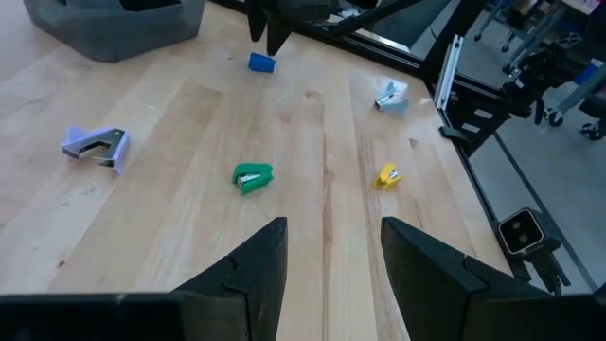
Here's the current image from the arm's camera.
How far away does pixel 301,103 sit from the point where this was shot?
0.439 metres
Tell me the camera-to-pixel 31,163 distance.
0.245 metres
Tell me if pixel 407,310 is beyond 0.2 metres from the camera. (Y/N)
N
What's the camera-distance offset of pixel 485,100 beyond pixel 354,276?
0.419 metres
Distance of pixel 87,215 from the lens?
0.232 metres
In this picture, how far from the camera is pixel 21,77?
0.301 metres
